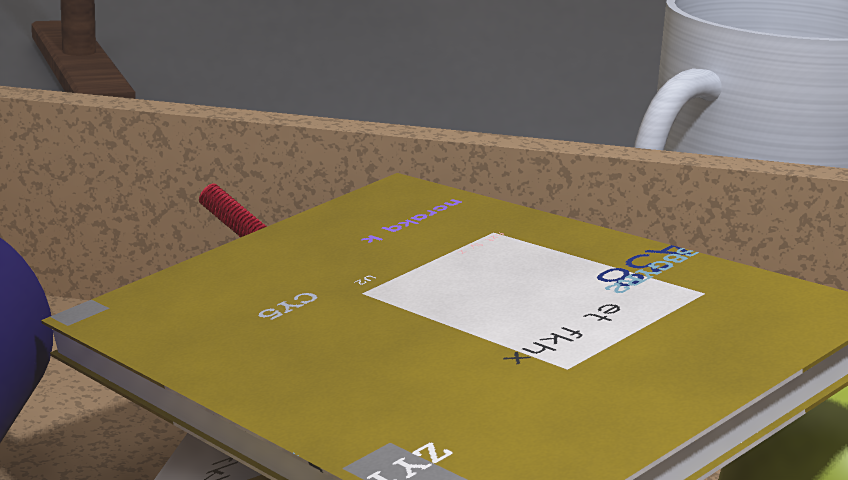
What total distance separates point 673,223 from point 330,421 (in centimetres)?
20.7

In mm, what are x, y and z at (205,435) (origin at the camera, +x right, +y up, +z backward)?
(-49, -44, -345)

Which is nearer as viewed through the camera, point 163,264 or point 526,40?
point 163,264

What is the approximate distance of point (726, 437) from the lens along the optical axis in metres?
0.305

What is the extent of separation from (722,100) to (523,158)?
7.9cm

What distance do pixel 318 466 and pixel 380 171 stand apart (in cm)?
21.5

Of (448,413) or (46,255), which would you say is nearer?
(448,413)

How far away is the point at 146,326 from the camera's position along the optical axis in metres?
0.384

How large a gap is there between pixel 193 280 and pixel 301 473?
0.106m

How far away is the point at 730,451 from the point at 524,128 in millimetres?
492

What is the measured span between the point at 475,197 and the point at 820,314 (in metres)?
0.127

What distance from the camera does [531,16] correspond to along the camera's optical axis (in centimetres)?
104.0

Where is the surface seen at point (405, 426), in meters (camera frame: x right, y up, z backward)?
(-0.004, -0.038, -0.315)

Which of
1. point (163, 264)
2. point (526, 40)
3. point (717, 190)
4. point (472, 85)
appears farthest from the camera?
point (526, 40)

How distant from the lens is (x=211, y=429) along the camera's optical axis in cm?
34.3

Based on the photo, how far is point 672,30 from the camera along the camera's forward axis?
54.6 cm

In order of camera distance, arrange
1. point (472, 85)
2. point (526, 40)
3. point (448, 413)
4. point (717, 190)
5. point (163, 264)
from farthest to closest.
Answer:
point (526, 40), point (472, 85), point (163, 264), point (717, 190), point (448, 413)

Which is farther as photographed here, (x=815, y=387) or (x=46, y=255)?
(x=46, y=255)

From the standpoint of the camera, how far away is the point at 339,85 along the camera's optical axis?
0.849m

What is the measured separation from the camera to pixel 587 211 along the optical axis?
0.501m

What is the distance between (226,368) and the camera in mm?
354

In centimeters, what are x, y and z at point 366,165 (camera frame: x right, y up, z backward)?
(-1.9, 2.5, -51.0)

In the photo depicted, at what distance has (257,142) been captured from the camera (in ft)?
1.687
